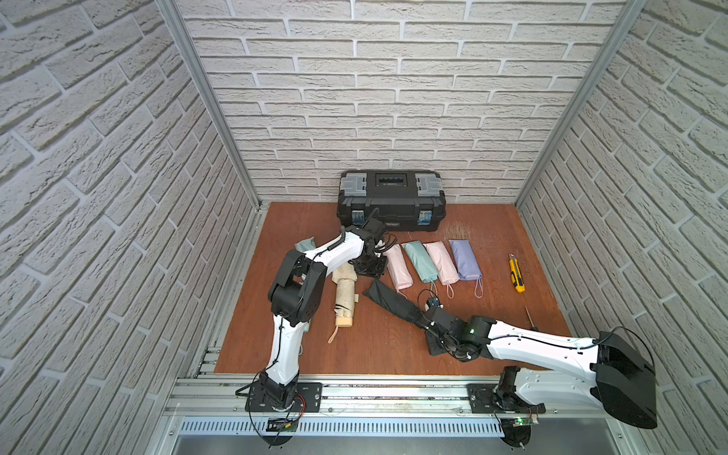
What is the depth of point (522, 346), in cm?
52.0
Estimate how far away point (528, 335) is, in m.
0.532
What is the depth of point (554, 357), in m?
0.480
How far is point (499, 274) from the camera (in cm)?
100.6
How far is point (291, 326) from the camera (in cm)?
56.7
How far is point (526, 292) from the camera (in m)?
0.959
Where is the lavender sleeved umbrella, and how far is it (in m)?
(467, 264), 0.999 m
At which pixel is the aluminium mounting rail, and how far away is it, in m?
(345, 397), 0.767 m
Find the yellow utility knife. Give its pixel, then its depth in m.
(516, 276), 0.984 m
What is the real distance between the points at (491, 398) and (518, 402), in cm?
11.1
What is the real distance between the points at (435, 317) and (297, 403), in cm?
44.8
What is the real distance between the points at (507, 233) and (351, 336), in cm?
74.8
